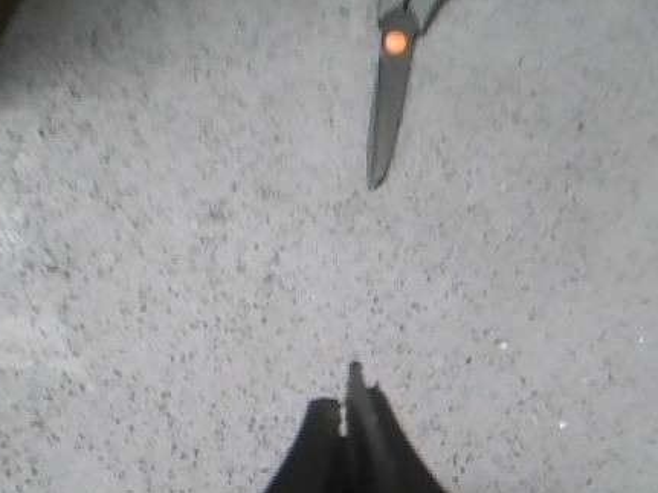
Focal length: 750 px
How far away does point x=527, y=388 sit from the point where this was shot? 27.0 cm
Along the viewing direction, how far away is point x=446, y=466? 25.4 cm
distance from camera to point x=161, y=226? 29.3 cm
